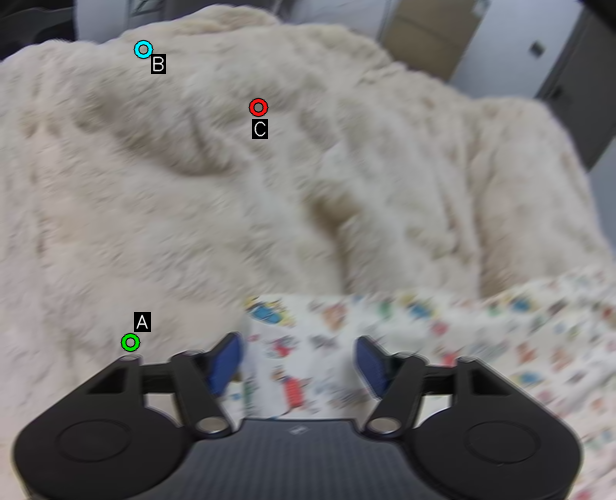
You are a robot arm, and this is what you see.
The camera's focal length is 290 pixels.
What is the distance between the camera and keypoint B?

217 mm.

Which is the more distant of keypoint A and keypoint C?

Keypoint C.

